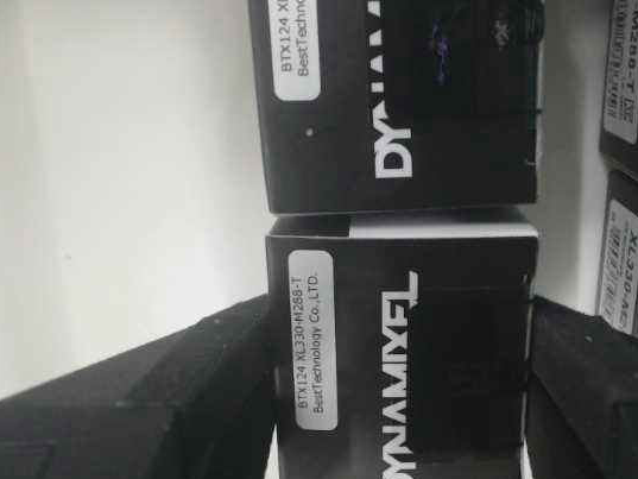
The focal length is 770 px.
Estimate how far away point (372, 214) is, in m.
0.144
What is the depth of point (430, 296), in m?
0.134
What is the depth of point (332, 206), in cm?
13.5
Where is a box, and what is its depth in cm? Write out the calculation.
Position in the image: (400, 326)
Edges: (275, 373), (526, 364)
Size in the image = √((526 − 275)² + (373 − 364)²) = 251 px
Physical size ≈ 4.5 cm
Depth = focal length × physical size ÷ size in the image = 770 × 4.5 ÷ 251 = 13.8 cm
